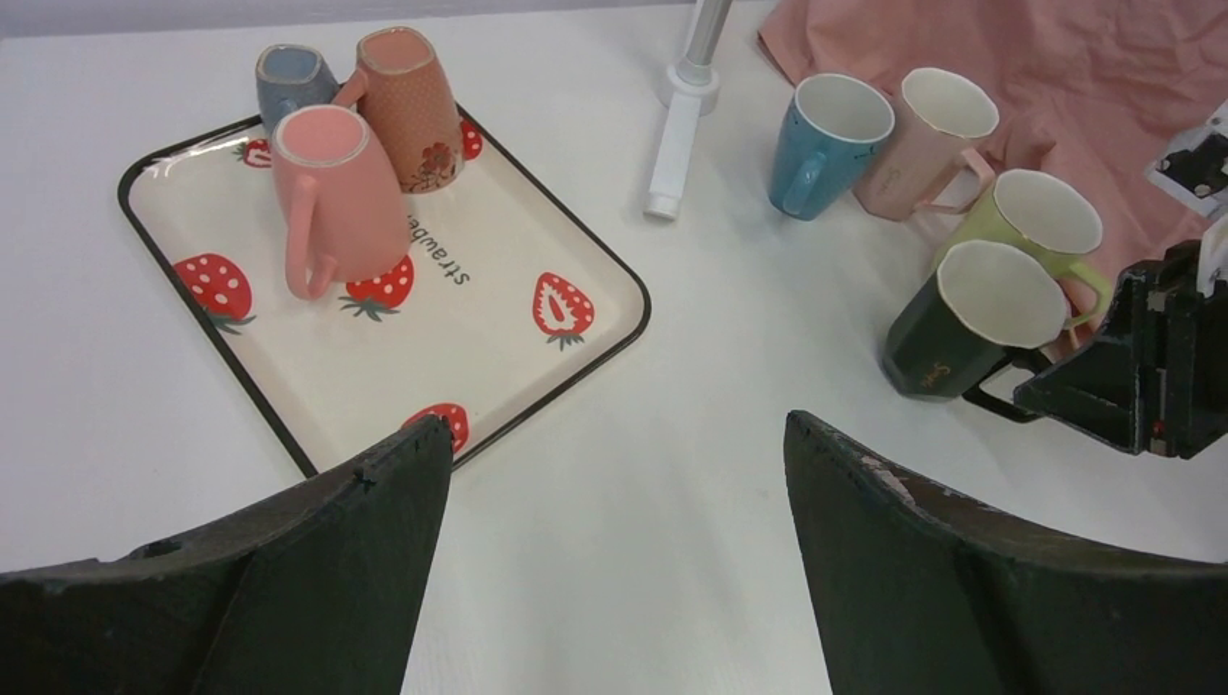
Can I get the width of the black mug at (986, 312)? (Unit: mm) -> approx. 74mm
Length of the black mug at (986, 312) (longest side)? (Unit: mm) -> approx. 121mm
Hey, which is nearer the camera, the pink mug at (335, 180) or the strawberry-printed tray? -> the pink mug
